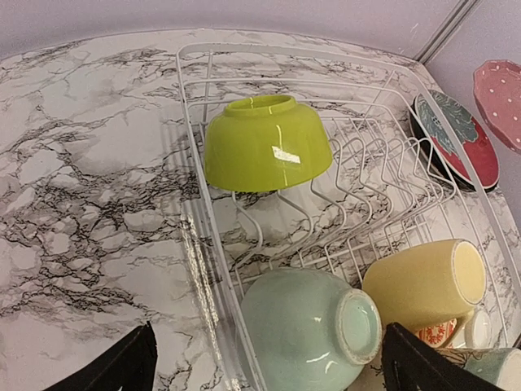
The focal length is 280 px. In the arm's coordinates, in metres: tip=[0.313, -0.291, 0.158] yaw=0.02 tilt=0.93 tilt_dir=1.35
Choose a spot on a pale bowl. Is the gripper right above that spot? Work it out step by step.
Pale bowl: pixel (313, 326)
Where the gripper would land: (217, 333)
Error right in the picture: about 0.046 m
Error up in the picture: about 0.006 m
Picture right, in the arm's axes = (cos(yaw), sin(yaw)) = (cos(0.02), sin(0.02)) = (1.000, 0.020)
Picture up, in the arm's axes = (-sin(yaw), cos(yaw)) = (-0.020, 1.000)
Move = error right * picture right + error up * picture up = 0.046 * (1.000, 0.020) + 0.006 * (-0.020, 1.000) = (0.046, 0.007) m
New position = tip + move = (0.313, -0.291) + (0.046, 0.007) = (0.359, -0.284) m
Length of the move = sqrt(0.046^2 + 0.007^2) = 0.047 m
Lined up (within 0.02 m)? 0.047 >= 0.02, so no
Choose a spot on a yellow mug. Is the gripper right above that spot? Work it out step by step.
Yellow mug: pixel (427, 281)
Where the gripper would land: (217, 333)
Error right in the picture: about 0.144 m
Error up in the picture: about 0.030 m
Picture right, in the arm's axes = (cos(yaw), sin(yaw)) = (cos(0.02), sin(0.02)) = (1.000, 0.020)
Picture up, in the arm's axes = (-sin(yaw), cos(yaw)) = (-0.020, 1.000)
Move = error right * picture right + error up * picture up = 0.144 * (1.000, 0.020) + 0.030 * (-0.020, 1.000) = (0.143, 0.033) m
New position = tip + move = (0.313, -0.291) + (0.143, 0.033) = (0.456, -0.258) m
Length of the move = sqrt(0.143^2 + 0.033^2) = 0.147 m
Lined up (within 0.02 m)? 0.147 >= 0.02, so no
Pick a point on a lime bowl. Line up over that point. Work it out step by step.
Lime bowl: pixel (267, 143)
Where the gripper would land: (217, 333)
Error right in the picture: about 0.013 m
Error up in the picture: about 0.125 m
Picture right, in the arm's axes = (cos(yaw), sin(yaw)) = (cos(0.02), sin(0.02)) = (1.000, 0.020)
Picture up, in the arm's axes = (-sin(yaw), cos(yaw)) = (-0.020, 1.000)
Move = error right * picture right + error up * picture up = 0.013 * (1.000, 0.020) + 0.125 * (-0.020, 1.000) = (0.010, 0.125) m
New position = tip + move = (0.313, -0.291) + (0.010, 0.125) = (0.323, -0.166) m
Length of the move = sqrt(0.010^2 + 0.125^2) = 0.125 m
Lined up before the move (within 0.02 m)? 0.125 >= 0.02, so no
